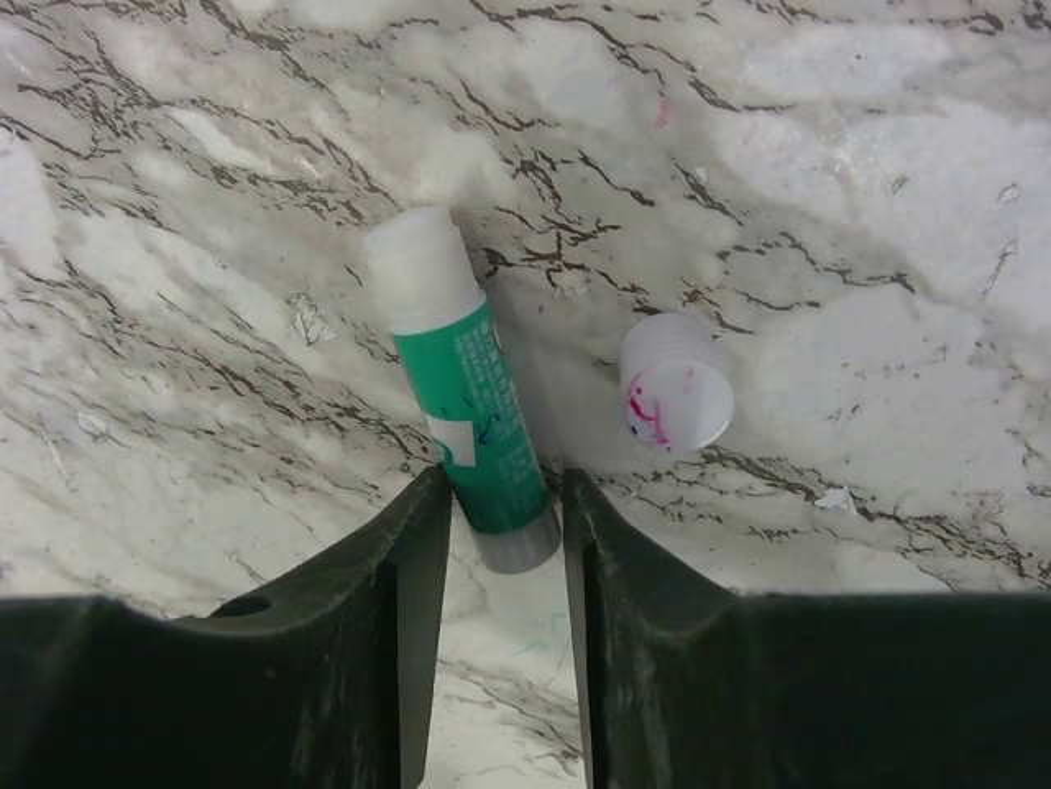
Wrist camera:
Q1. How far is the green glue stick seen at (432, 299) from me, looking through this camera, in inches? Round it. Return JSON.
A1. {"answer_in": 4}

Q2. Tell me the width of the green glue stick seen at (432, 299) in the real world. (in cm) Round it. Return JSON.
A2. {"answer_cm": 2}

